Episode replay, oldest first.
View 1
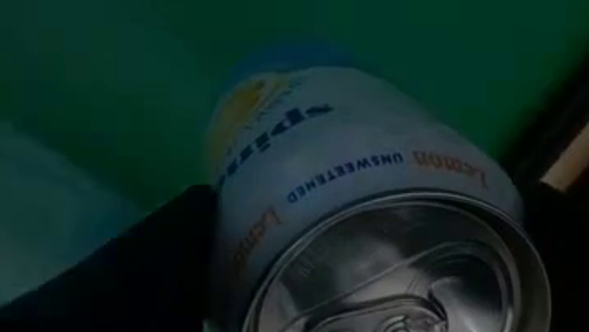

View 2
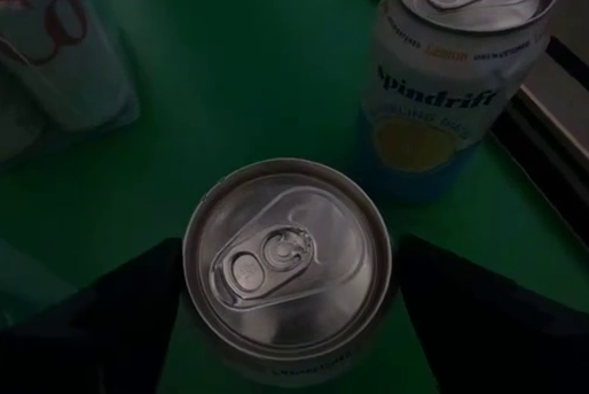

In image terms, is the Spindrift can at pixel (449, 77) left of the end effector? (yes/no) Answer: No.
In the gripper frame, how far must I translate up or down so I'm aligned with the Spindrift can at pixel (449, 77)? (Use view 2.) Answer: Just 46 millimetres up.
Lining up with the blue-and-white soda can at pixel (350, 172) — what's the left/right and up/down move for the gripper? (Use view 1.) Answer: Roughly 3 millimetres left and 16 millimetres up.
